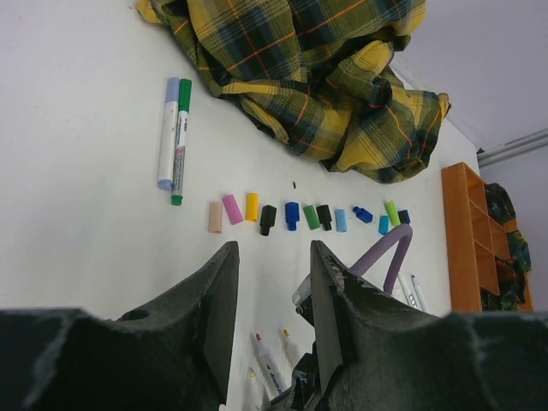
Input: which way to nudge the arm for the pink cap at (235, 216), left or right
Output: Easy: left.
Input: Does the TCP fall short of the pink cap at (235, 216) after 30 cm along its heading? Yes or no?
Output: No.
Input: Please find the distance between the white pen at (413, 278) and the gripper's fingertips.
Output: Distance is 45 cm.
